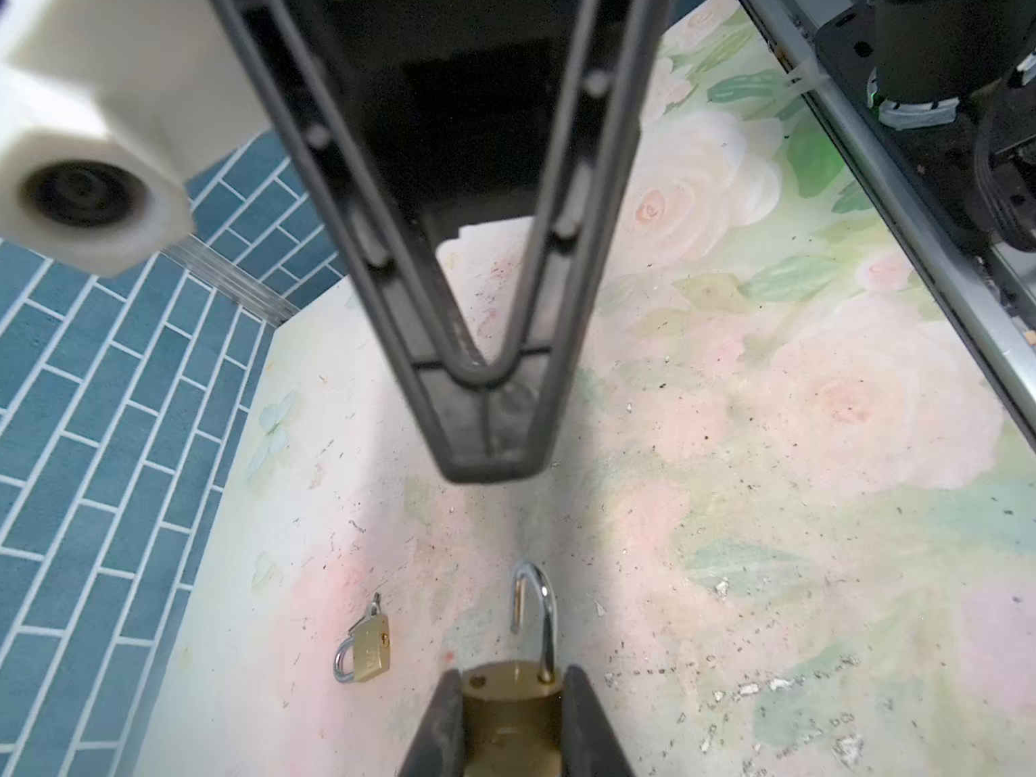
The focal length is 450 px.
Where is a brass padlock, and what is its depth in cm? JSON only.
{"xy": [512, 690], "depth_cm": 8.5}
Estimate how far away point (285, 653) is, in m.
0.39
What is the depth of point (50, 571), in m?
0.47
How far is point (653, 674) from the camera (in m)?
0.22
